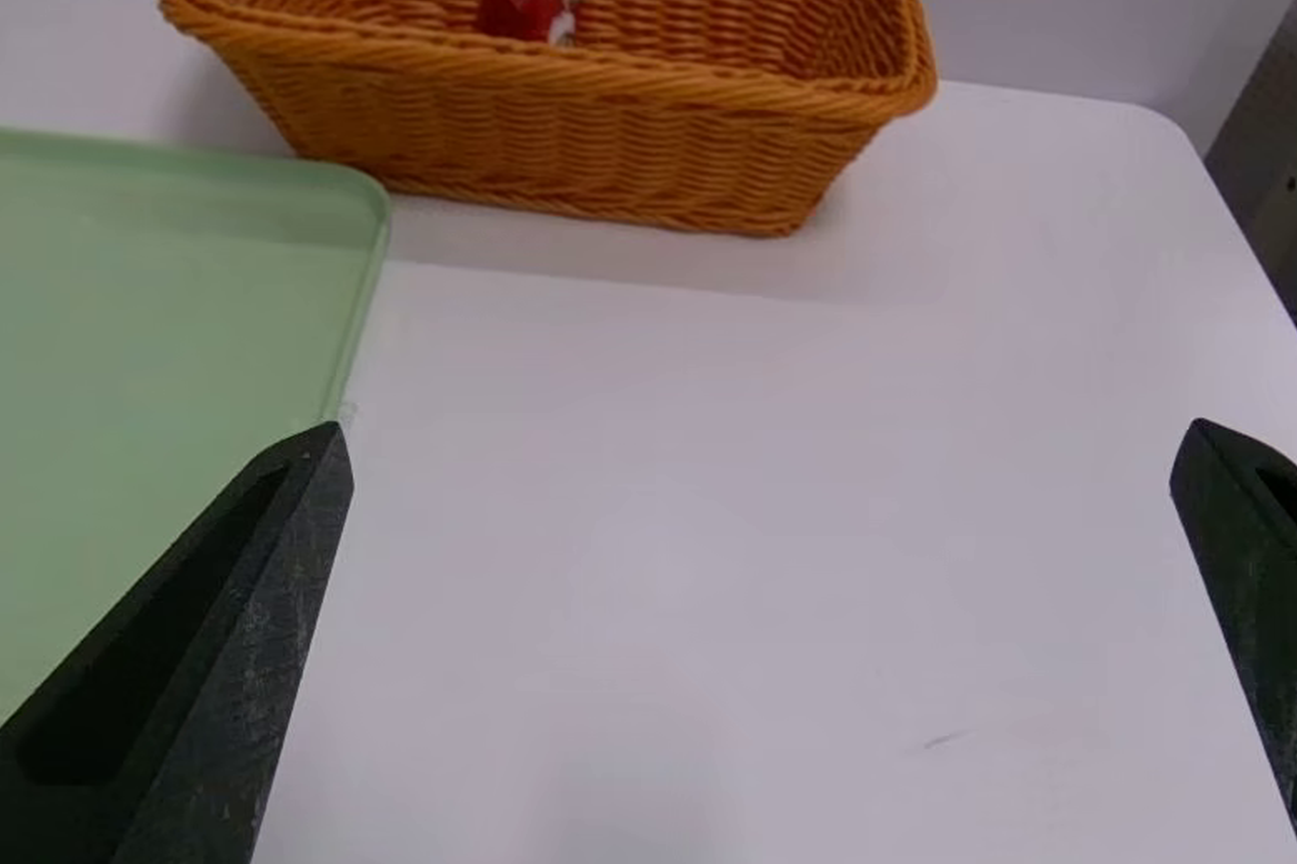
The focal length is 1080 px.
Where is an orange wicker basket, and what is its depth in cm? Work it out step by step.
Pixel: (690, 124)
Endpoints: (230, 66), (933, 66)
Apparent size = 933 - 230 = 703 px
Physical size ≈ 26.5 cm
Depth = focal length * physical size / apparent size = 1080 * 26.5 / 703 = 40.7 cm
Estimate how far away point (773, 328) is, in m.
0.433
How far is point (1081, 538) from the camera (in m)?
0.378
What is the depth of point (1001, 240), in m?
0.492
